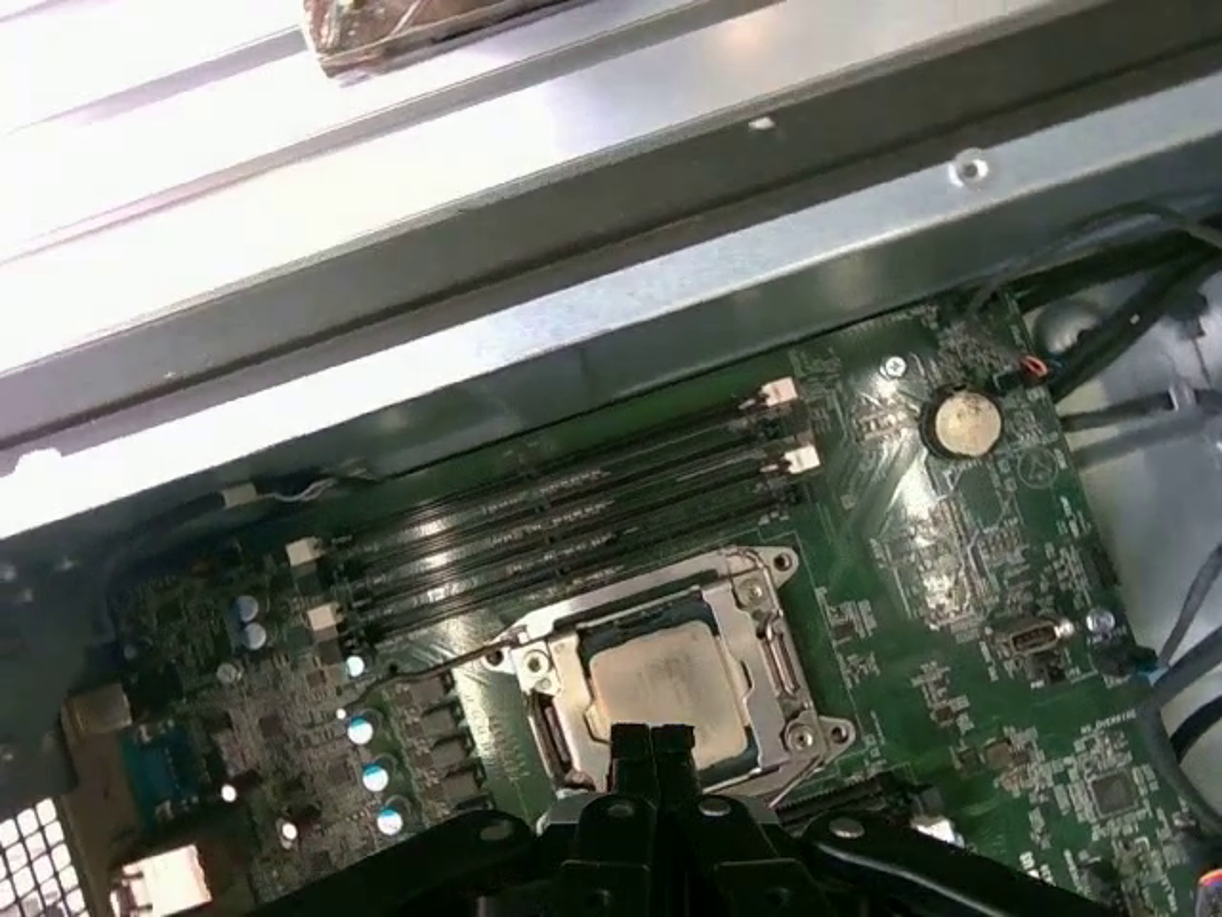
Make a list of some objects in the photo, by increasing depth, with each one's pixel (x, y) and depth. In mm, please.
black cable: [1203, 656], 194 mm
black cable: [1077, 232], 195 mm
black cable: [1150, 728], 219 mm
silver CPU processor: [703, 642], 226 mm
green motherboard: [949, 597], 234 mm
black cable: [1207, 717], 235 mm
black cable: [1095, 350], 242 mm
black cable: [1209, 572], 246 mm
black cable: [1112, 262], 248 mm
black cable: [1138, 407], 248 mm
black cable: [1127, 440], 248 mm

